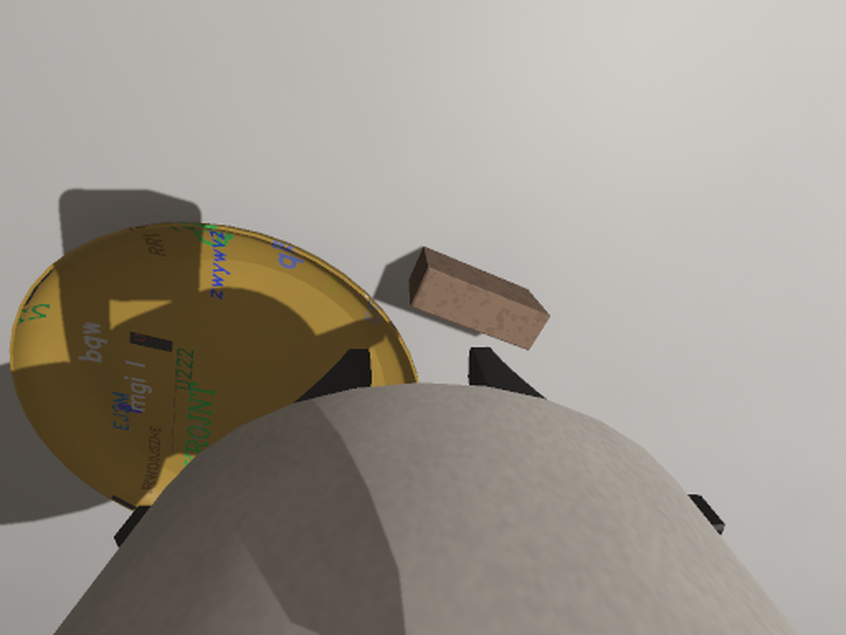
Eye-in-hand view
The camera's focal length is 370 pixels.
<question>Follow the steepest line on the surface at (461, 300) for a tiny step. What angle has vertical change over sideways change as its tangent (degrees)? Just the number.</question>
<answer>0</answer>
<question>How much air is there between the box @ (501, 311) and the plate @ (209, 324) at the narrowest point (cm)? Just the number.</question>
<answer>1.4</answer>
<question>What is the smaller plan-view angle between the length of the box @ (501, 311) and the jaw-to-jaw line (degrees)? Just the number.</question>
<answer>24</answer>
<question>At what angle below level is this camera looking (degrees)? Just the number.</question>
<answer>64</answer>
